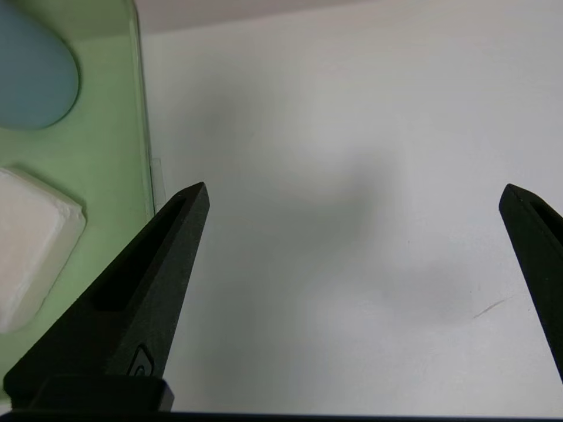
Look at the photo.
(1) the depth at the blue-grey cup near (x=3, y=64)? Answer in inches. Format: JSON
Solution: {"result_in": 8.1}
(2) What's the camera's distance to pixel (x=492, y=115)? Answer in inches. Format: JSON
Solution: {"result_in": 9.0}
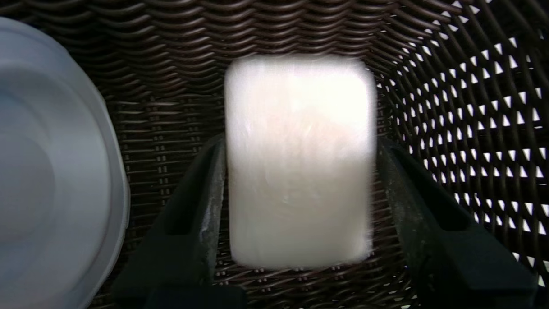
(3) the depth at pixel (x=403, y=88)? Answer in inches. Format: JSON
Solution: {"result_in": 7.1}
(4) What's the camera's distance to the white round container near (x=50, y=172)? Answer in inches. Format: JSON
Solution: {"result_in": 4.7}
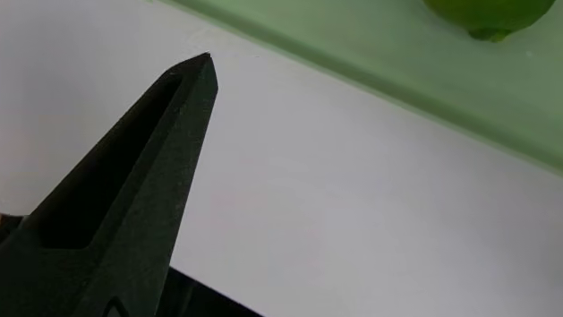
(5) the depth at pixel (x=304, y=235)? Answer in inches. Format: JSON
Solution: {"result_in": 12.4}
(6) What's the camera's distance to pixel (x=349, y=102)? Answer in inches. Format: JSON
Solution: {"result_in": 11.4}
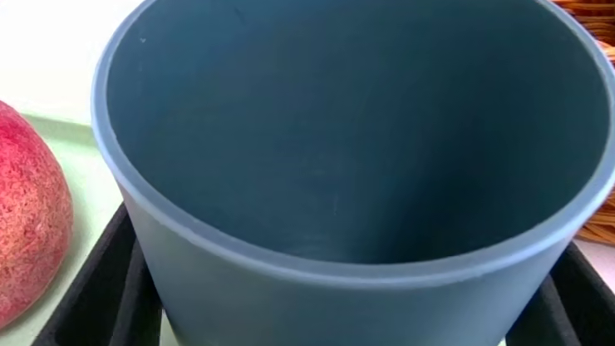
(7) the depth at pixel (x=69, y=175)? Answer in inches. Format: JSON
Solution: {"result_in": 8.2}
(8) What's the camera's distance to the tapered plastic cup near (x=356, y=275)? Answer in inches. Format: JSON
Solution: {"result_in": 2.1}
